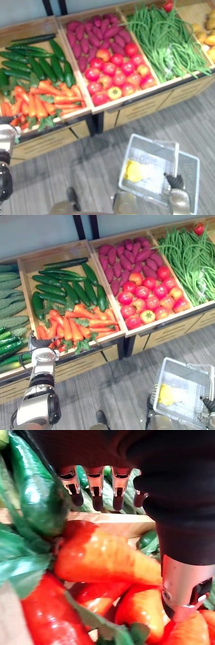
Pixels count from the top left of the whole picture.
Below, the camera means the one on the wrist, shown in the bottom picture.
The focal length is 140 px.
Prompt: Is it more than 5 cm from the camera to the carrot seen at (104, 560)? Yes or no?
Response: yes

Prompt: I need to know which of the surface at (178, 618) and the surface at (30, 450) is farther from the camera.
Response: the surface at (30, 450)

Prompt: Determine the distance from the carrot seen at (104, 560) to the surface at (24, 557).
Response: approx. 5.0 cm

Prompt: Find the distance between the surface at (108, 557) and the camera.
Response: approx. 10.1 cm

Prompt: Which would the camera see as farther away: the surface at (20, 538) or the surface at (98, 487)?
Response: the surface at (98, 487)

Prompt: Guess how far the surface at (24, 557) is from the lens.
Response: approx. 6.7 cm

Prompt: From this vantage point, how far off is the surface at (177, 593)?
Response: approx. 7.0 cm

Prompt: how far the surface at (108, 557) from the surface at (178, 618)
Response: approx. 6.0 cm

